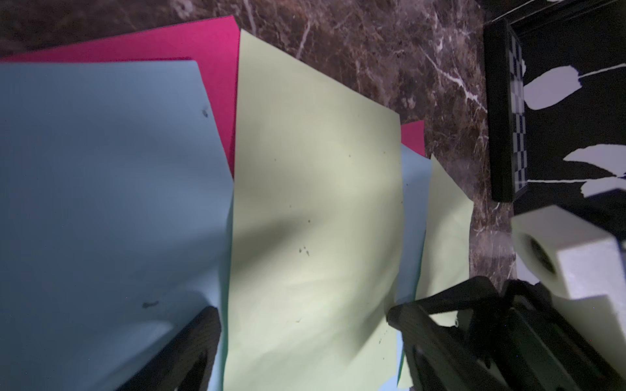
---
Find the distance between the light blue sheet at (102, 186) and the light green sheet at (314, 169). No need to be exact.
93 millimetres
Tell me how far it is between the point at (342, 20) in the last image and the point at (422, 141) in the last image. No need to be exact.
134 millimetres
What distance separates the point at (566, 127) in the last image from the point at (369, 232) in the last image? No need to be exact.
646 millimetres
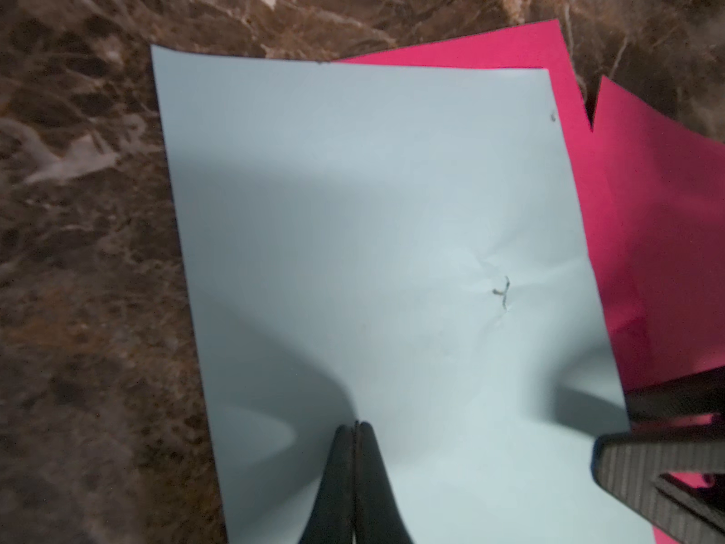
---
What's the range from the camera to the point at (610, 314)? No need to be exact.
130 millimetres
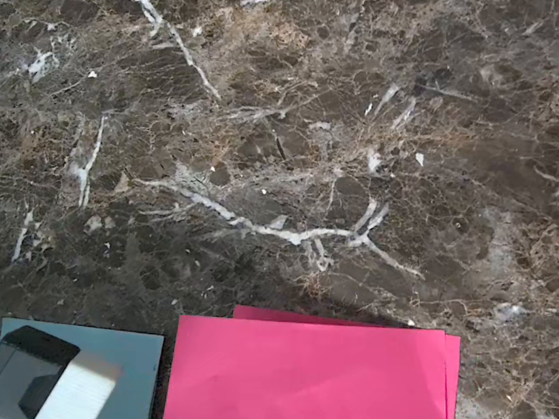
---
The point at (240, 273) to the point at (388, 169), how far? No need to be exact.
119 millimetres
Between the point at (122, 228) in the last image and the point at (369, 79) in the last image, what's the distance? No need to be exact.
210 millimetres
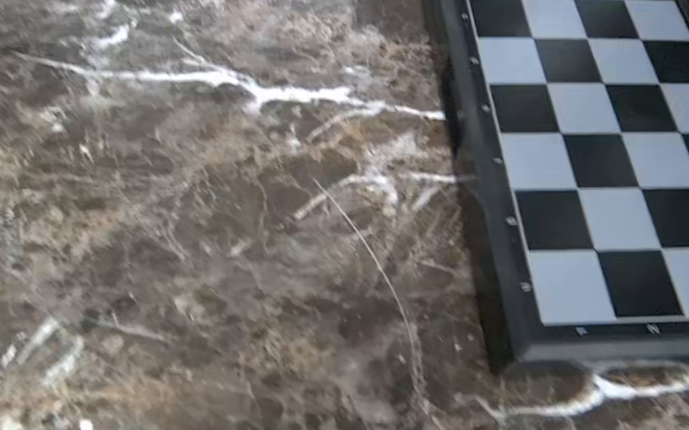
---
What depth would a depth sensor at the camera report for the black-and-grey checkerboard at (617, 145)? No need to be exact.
278 millimetres
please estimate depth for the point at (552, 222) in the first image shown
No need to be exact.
94 millimetres
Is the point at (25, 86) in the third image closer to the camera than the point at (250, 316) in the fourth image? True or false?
false
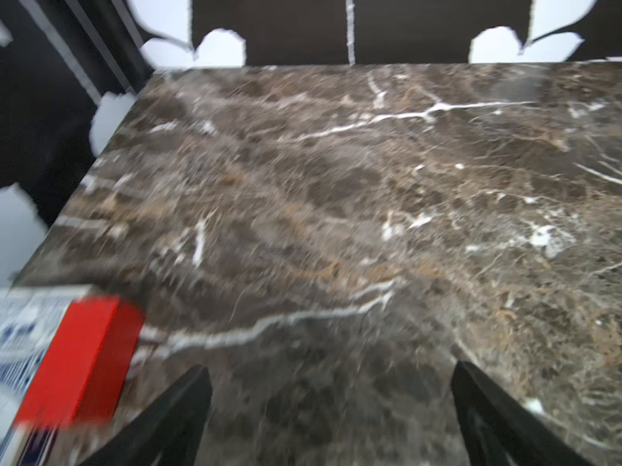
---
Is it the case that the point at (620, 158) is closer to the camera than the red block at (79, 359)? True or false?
false
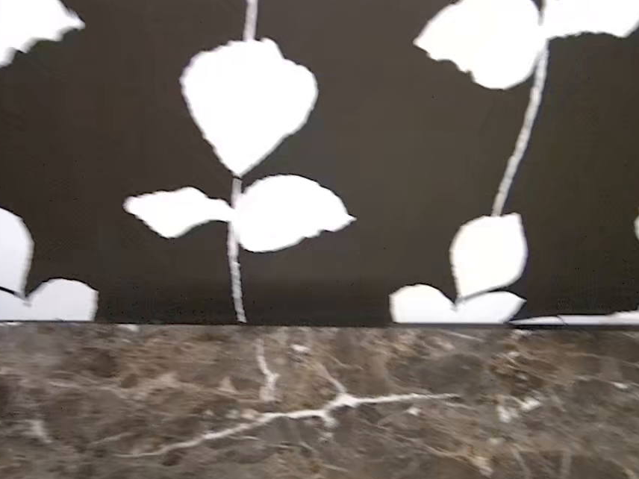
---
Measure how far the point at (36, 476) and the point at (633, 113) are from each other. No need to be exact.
541 millimetres
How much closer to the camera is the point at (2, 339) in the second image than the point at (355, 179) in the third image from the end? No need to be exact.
217 millimetres
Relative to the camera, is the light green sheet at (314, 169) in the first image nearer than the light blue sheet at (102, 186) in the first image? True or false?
false
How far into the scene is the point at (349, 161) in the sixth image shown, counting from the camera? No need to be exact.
444 millimetres
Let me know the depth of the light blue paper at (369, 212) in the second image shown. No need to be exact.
101 millimetres
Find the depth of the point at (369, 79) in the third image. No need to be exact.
298 millimetres
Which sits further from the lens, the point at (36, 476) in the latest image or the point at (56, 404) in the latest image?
the point at (56, 404) in the latest image
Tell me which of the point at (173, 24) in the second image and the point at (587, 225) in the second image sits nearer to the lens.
the point at (173, 24) in the second image
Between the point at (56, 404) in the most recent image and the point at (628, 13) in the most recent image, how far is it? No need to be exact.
524 millimetres
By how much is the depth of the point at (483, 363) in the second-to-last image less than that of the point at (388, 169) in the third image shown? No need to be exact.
125 millimetres
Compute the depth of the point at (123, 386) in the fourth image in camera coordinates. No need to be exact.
212 millimetres
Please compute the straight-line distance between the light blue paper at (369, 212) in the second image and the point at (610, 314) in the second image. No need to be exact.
109 millimetres
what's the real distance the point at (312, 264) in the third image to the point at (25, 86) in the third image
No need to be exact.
315 millimetres
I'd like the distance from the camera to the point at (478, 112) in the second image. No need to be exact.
117 millimetres
